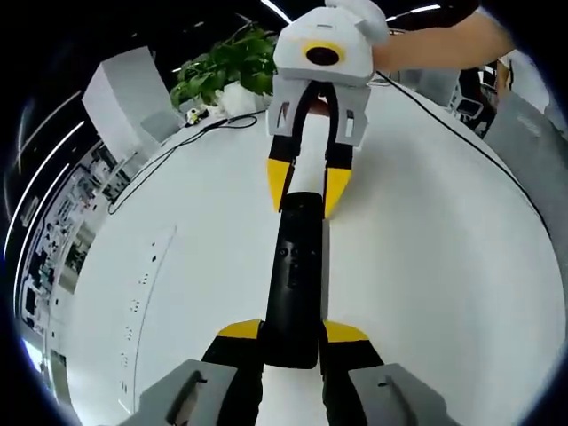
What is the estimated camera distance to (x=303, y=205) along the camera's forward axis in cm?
19.1

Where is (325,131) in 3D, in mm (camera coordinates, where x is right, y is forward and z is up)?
(57, 312, 174)

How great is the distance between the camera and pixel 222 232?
0.216m

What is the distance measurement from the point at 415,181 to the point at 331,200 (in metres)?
0.114

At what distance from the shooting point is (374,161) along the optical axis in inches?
8.92

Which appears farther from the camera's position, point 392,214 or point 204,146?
point 204,146

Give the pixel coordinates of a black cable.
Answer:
(164, 154)

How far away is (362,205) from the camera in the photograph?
7.35 inches

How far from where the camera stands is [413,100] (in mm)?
362

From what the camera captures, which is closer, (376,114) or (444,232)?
(444,232)

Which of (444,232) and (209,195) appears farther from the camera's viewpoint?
(209,195)

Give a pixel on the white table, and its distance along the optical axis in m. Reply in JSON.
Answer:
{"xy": [425, 266], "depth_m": 0.129}

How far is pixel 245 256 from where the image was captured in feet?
0.610

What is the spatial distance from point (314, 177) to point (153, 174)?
566 millimetres

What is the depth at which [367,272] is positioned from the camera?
14.3 cm

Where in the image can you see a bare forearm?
(444, 41)

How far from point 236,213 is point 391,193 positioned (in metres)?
0.188

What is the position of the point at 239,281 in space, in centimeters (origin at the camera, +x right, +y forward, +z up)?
(-5.2, 16.9, -5.3)

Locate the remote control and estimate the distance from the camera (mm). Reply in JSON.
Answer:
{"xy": [293, 280], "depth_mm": 130}

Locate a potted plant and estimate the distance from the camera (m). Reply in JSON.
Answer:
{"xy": [226, 71], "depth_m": 0.337}

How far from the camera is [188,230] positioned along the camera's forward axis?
238 millimetres

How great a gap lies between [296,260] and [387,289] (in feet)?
0.252
